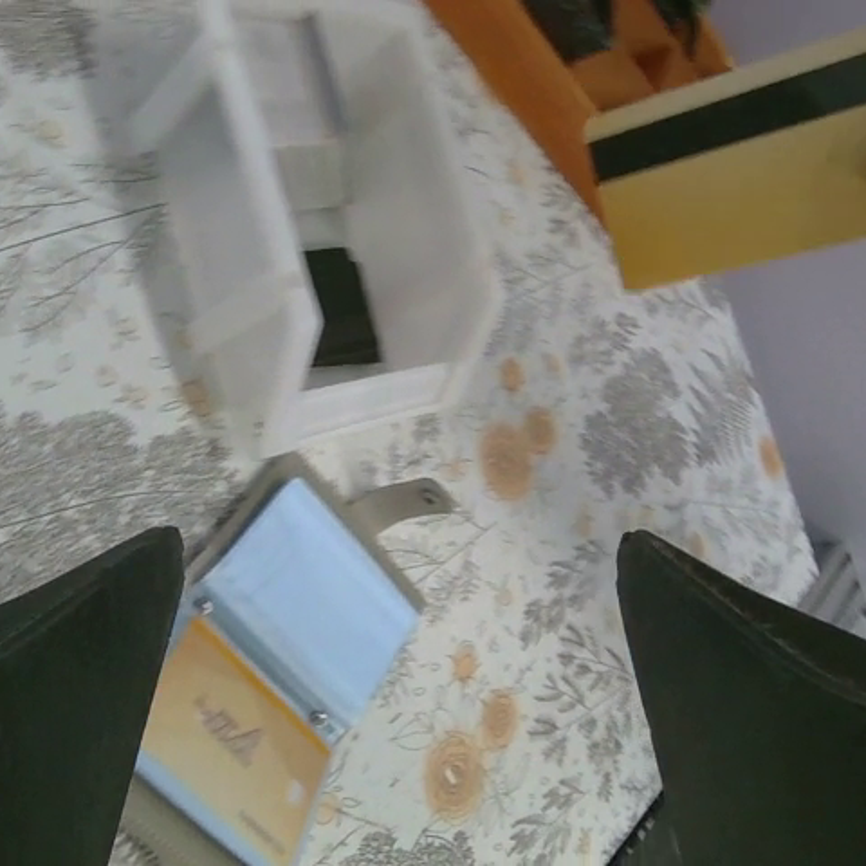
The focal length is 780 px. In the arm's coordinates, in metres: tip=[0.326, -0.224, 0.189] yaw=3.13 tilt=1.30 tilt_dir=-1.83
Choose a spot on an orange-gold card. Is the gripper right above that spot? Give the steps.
Orange-gold card: pixel (230, 738)
Where the gripper would land: (71, 612)
Gap right in the picture ≈ 0.057 m
Gap up in the picture ≈ -0.043 m
Picture right, in the arm's axes = (cos(yaw), sin(yaw)) = (cos(3.13), sin(3.13)) = (-1.000, 0.012)
Picture up, in the arm's axes = (-sin(yaw), cos(yaw)) = (-0.012, -1.000)
Move = gap right × picture right + gap up × picture up = 0.057 × (-1.000, 0.012) + (-0.043) × (-0.012, -1.000) = (-0.056, 0.044) m
Goal = tip + move = (0.326, -0.224) + (-0.056, 0.044) = (0.270, -0.180) m
Distance to move = √((-0.056)² + 0.044²) = 0.071 m
Lined up (within 0.02 m)? 0.071 ≥ 0.02, so no
